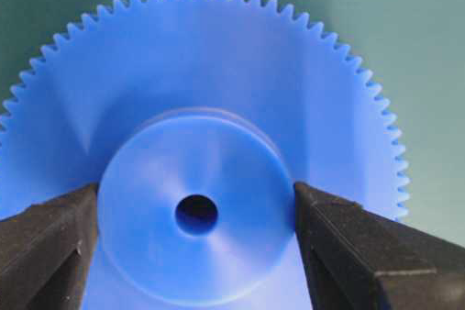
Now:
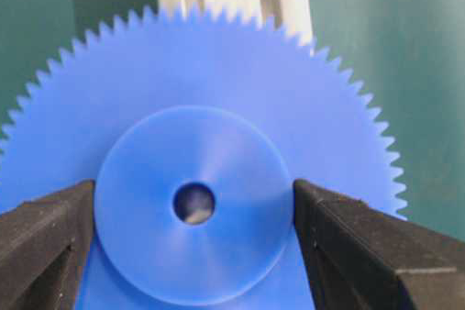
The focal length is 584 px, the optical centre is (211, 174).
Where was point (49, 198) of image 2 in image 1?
moved
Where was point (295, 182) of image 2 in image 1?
moved
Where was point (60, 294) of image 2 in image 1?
moved
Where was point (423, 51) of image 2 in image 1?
out of view
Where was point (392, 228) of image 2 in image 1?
on the gripper
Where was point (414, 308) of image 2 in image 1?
on the gripper
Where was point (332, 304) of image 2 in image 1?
on the gripper
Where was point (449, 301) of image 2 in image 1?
on the gripper
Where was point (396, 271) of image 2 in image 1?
on the gripper
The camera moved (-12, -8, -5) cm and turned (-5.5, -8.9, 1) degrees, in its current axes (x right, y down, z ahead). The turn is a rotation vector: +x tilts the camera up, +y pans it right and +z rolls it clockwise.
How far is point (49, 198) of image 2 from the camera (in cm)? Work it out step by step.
Same point in image 1: it moved, so can't triangulate
Estimated depth ≈ 14.8 cm
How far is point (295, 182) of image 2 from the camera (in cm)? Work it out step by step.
Same point in image 1: it moved, so can't triangulate
Estimated depth ≈ 15.7 cm
